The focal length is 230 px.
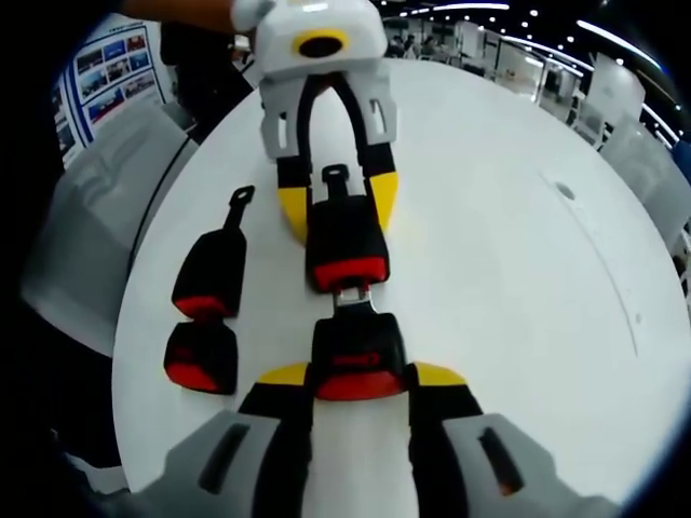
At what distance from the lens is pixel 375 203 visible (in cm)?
15.8

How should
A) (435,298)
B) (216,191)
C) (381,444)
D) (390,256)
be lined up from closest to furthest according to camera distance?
(381,444), (435,298), (390,256), (216,191)

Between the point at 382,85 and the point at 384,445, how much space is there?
0.23 m

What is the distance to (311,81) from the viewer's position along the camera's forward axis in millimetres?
118

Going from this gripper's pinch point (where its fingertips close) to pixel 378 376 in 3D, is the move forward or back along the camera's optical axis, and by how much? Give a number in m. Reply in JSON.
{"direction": "back", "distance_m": 0.025}

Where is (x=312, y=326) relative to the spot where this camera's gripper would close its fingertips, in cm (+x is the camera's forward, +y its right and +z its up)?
(1.8, -3.1, 2.2)

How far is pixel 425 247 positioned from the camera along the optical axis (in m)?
0.17

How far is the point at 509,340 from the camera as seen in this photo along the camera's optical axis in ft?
0.41

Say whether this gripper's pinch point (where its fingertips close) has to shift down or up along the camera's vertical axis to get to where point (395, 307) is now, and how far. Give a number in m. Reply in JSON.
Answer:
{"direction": "up", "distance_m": 0.034}

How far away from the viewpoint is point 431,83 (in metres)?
0.52

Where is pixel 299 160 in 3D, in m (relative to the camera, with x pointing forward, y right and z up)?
(0.141, -0.037, 0.071)

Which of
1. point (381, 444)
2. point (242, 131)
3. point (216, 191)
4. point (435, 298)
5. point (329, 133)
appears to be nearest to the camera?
point (381, 444)

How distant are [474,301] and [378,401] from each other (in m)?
0.09

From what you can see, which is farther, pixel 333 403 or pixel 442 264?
pixel 442 264

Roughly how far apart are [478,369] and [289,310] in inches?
5.20

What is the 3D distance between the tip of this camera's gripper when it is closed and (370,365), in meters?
0.03

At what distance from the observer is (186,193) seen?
254 millimetres

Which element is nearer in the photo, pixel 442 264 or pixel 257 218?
pixel 442 264

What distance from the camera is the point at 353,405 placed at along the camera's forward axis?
11.5 cm

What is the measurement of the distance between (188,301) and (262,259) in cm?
7.1

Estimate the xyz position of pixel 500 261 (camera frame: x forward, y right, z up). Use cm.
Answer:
(15.9, 12.0, 0.3)

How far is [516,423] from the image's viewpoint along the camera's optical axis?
9.2 centimetres

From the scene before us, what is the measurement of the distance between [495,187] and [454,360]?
0.649 ft

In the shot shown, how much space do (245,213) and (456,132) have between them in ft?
1.07

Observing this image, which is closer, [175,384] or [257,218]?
[175,384]

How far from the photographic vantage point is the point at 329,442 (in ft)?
0.33

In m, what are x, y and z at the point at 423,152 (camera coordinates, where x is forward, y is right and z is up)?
(0.252, 0.088, 0.141)
